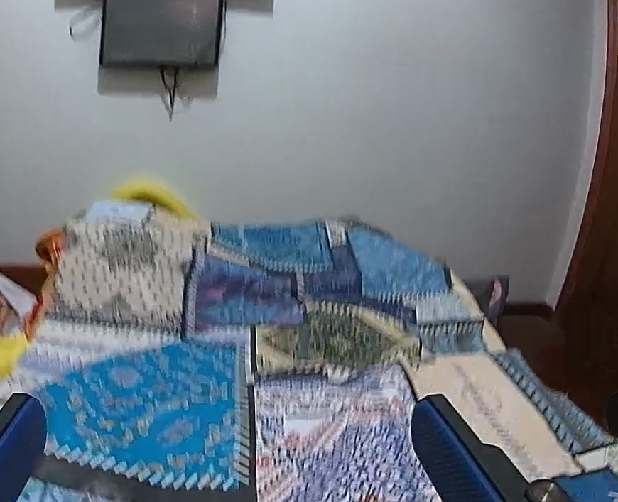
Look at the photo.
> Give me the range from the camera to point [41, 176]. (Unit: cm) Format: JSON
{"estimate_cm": 133.5}
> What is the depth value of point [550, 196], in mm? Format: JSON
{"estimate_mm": 1960}
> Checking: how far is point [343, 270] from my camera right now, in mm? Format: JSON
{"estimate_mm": 869}
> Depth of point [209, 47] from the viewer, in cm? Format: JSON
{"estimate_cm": 128.8}
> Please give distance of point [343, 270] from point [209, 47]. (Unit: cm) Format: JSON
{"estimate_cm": 89.8}
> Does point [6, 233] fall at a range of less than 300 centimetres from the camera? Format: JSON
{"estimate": true}
